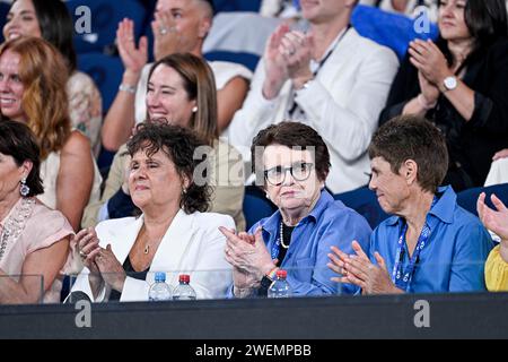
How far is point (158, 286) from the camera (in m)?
7.059
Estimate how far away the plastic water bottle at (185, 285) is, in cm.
704.3
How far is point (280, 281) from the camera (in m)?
6.930
